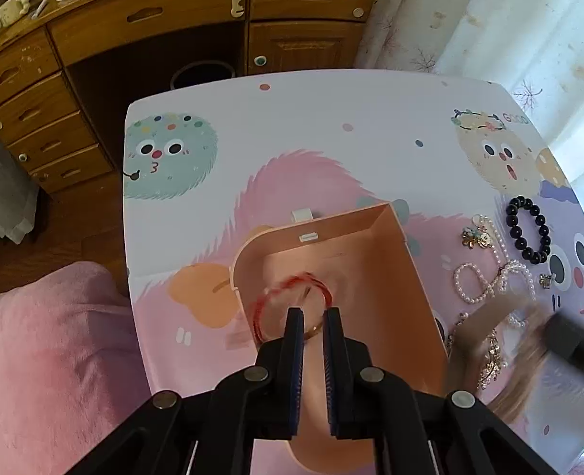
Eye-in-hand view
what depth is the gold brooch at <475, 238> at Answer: It's 27.2 centimetres away.
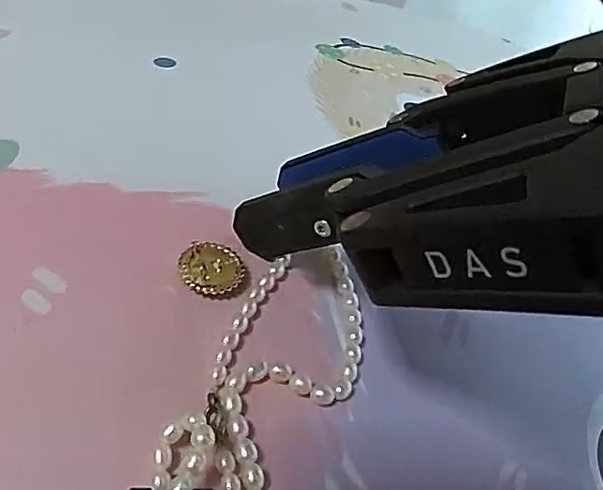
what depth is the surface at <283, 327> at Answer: It's 16.6 centimetres away.
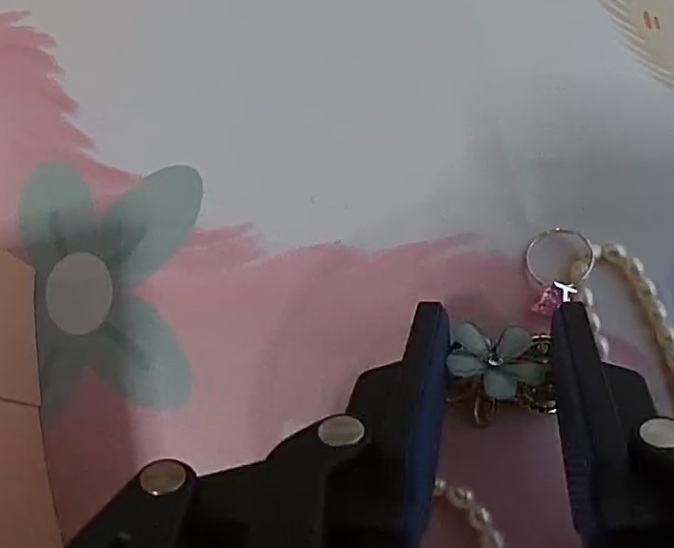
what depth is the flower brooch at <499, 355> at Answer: It's 12.4 centimetres away.
